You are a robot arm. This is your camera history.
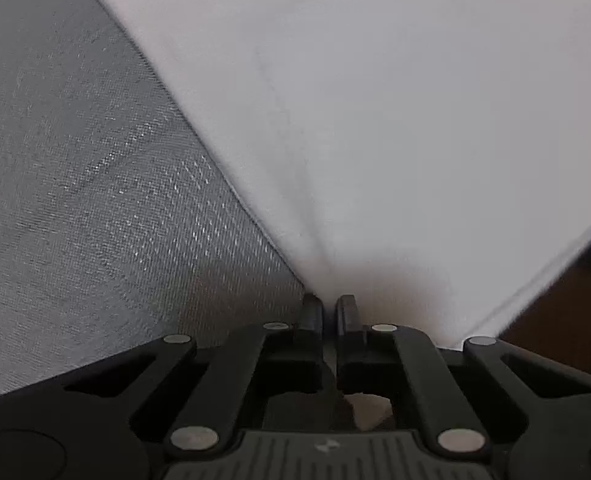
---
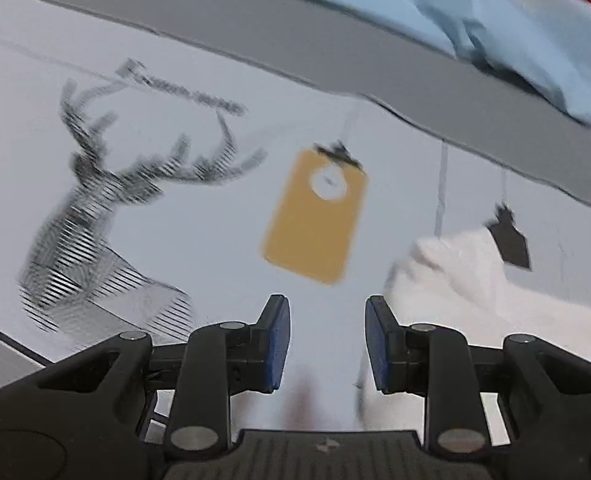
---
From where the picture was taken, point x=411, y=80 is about 18.4 inches away.
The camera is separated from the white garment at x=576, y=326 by 13.3 inches.
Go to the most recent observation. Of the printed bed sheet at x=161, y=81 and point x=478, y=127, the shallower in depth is the printed bed sheet at x=161, y=81.
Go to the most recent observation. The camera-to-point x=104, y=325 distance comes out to 10.3 inches.
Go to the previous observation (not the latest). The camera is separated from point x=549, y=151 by 6.1 inches.
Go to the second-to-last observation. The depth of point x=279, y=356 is 3.9 inches.
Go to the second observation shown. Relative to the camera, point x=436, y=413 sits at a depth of 2.7 inches.
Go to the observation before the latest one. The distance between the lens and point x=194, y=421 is 2.7 inches.
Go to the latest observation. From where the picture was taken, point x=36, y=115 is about 12.9 inches away.
